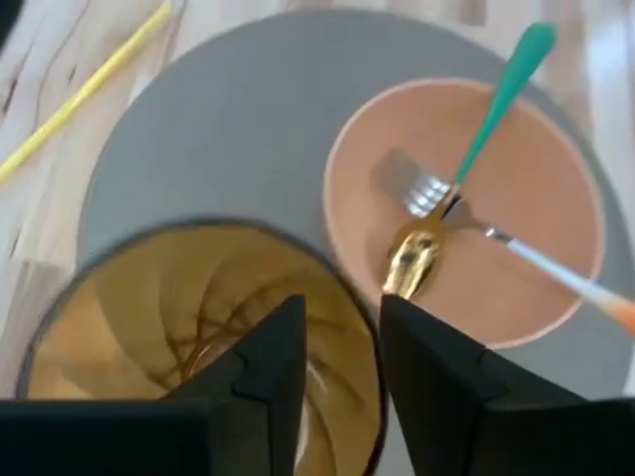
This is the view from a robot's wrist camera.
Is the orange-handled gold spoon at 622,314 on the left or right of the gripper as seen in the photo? right
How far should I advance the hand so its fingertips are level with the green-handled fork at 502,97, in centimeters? 16.2 cm
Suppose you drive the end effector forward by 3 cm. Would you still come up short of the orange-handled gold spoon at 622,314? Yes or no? yes
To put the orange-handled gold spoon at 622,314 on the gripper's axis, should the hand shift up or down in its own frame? down
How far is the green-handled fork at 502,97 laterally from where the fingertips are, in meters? right: 0.101 m
